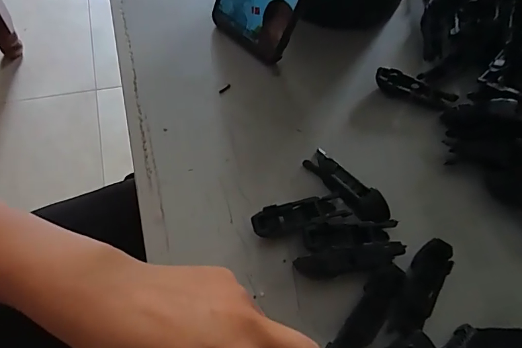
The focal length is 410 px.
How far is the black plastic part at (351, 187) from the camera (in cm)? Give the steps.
Edge pixels: (314, 153), (386, 221)
Actual span ≈ 7.5 cm
Span in the image = √((386 - 314)² + (221 - 153)²) = 99 px
Distance from the camera = focal length · actual span / span in the image = 410 · 7.5 / 99 = 31.1 cm
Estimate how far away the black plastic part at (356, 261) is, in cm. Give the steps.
Edge pixels: (293, 267), (405, 250)
Actual span ≈ 7.7 cm
Span in the image = √((405 - 293)² + (267 - 250)²) = 113 px
Distance from the camera = focal length · actual span / span in the image = 410 · 7.7 / 113 = 27.9 cm
